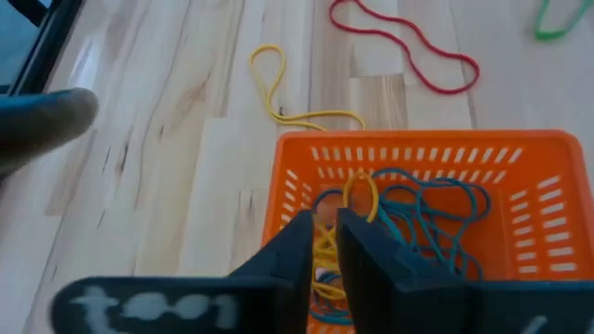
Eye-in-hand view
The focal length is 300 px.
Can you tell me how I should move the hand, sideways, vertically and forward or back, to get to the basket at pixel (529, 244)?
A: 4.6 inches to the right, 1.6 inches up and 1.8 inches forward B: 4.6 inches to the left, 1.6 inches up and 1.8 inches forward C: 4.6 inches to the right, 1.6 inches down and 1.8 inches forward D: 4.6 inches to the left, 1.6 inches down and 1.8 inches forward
C
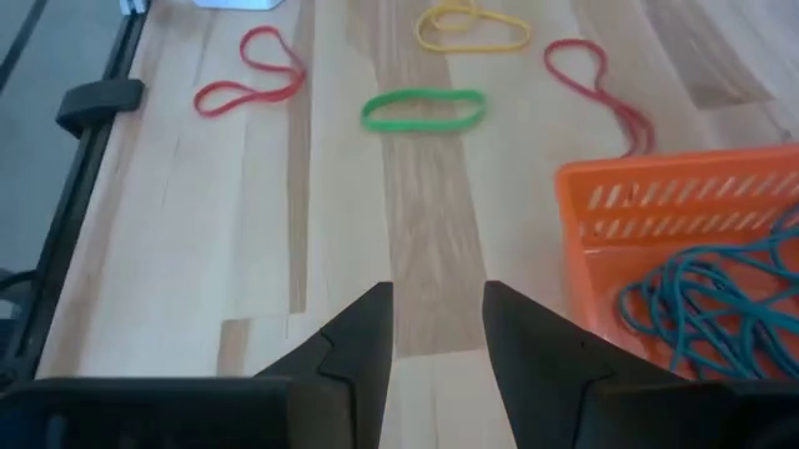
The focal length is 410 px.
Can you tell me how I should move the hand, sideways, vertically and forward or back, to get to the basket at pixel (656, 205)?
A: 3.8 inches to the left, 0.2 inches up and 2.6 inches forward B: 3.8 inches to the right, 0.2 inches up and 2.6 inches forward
B
